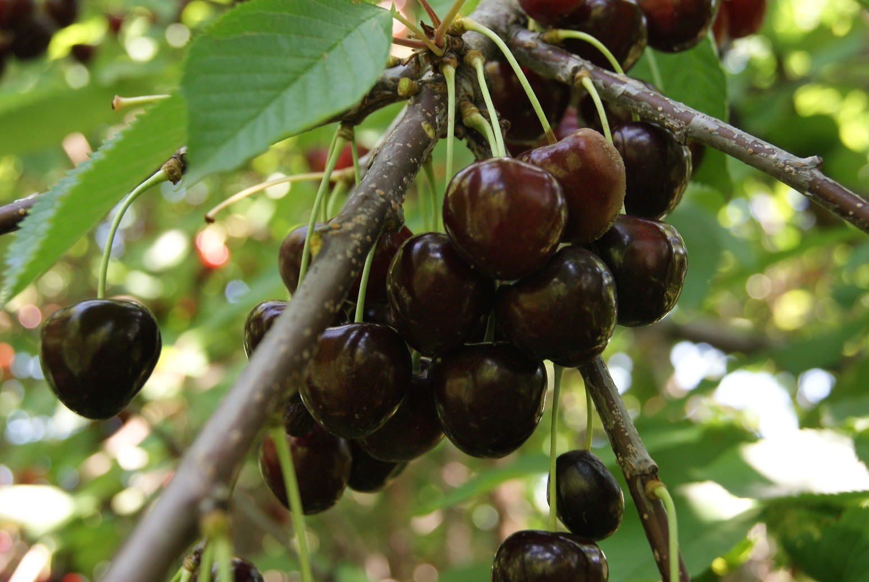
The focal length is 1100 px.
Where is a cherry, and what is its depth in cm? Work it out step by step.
Pixel: (99, 354)
Edge pixels: (56, 395), (147, 308)
Span in the image = √((147 - 56)² + (395 - 308)²) = 126 px
Real span ≈ 2.7 cm
Depth = focal length · real span / span in the image = 1100 · 2.7 / 126 = 23.6 cm
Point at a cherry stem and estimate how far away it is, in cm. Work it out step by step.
Pixel: (553, 444)
Edge pixels: (552, 531), (555, 363)
Span in the image = √((555 - 552)² + (531 - 363)²) = 168 px
Real span ≈ 3.5 cm
Depth = focal length · real span / span in the image = 1100 · 3.5 / 168 = 22.9 cm
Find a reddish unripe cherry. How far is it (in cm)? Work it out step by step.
Pixel: (504, 216)
Edge pixels: (449, 185), (556, 244)
Span in the image = √((556 - 449)² + (244 - 185)²) = 122 px
Real span ≈ 2.3 cm
Depth = focal length · real span / span in the image = 1100 · 2.3 / 122 = 20.7 cm
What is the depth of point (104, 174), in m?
0.194
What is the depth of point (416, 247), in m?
0.220
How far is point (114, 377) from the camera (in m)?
0.239
